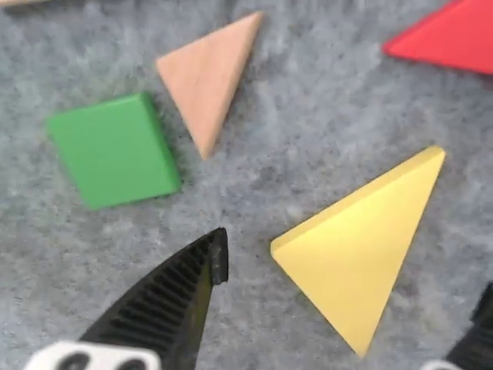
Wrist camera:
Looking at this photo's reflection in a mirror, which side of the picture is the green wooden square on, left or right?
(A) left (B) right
(B) right
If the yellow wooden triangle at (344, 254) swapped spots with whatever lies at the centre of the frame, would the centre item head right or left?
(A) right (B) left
(A) right
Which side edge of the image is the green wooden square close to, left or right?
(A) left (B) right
(A) left
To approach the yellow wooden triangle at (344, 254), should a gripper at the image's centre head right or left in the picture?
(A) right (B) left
(A) right
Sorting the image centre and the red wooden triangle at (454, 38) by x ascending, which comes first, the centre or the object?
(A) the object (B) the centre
(B) the centre
